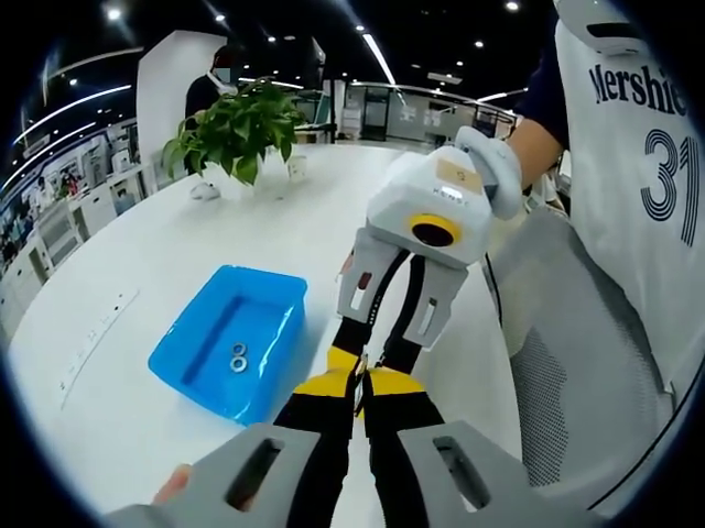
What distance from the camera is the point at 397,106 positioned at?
16.900ft

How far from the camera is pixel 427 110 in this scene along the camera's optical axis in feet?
16.54

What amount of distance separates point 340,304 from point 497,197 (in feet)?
0.39

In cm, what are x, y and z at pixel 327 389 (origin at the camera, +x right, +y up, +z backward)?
(-1.2, -5.1, -8.6)

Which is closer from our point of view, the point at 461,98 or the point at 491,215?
the point at 491,215

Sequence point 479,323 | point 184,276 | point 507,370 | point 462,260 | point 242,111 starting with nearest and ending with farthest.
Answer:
point 462,260, point 507,370, point 479,323, point 184,276, point 242,111

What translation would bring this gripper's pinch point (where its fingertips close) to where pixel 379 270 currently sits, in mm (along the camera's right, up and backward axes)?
(12, 55, -44)

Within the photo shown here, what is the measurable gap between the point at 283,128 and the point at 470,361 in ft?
1.94

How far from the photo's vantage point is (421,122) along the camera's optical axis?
5.28 meters

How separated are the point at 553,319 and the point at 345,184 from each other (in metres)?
0.67

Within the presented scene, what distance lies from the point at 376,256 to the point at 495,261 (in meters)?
0.31

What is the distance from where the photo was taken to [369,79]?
482.7 cm

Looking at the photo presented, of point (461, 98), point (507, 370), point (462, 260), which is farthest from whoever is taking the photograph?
point (461, 98)

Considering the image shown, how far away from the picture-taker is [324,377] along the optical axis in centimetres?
9.7

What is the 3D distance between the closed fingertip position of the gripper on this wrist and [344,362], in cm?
3.2

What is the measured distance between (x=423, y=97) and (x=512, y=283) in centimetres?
657.8

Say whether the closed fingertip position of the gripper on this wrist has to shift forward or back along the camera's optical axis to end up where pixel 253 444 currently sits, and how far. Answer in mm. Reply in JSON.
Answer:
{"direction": "back", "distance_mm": 72}

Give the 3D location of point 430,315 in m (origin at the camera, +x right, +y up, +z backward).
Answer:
(0.050, -0.034, -0.151)

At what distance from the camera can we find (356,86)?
5.04 metres

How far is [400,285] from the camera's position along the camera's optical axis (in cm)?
33.7

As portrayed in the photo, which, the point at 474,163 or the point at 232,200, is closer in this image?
the point at 474,163

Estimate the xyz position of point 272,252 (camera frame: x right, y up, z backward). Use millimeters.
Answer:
(-146, 23, -384)

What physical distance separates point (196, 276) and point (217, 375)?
19.7cm

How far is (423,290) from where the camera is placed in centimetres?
15.4

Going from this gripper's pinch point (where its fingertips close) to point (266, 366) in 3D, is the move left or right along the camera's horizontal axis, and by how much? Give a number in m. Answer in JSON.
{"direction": "left", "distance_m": 0.080}

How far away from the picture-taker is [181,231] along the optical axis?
1.419ft

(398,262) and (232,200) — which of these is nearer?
(398,262)
